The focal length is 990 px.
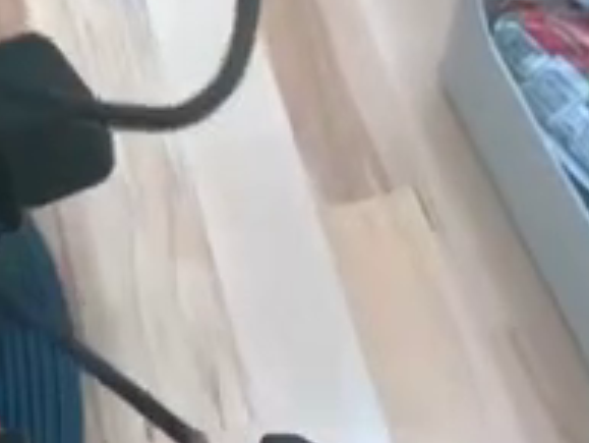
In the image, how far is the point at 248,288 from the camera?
0.380m

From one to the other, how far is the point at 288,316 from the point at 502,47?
0.433 feet

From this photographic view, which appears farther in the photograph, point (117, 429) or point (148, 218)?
point (148, 218)

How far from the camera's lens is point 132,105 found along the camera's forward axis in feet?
1.229

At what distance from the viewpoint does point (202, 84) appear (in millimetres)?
422

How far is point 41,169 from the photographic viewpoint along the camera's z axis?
0.290 metres

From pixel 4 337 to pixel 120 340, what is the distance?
0.144ft

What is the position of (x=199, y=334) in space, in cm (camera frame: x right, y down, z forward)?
(-3.5, 4.2, 37.0)

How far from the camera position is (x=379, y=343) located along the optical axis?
0.374 m

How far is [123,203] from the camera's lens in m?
0.393

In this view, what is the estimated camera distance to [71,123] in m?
0.291

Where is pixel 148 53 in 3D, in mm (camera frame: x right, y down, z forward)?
(-63, -72, 428)

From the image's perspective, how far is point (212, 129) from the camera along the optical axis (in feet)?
1.353

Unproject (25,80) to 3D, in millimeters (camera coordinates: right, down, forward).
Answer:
(-80, -43, 292)

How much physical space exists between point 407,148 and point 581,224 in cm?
8.7

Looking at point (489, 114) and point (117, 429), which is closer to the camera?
point (117, 429)

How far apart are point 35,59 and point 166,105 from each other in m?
0.116

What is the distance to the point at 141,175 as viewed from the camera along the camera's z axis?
400 mm

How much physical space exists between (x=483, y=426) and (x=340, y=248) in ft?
0.269

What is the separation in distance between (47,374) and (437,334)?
142 millimetres
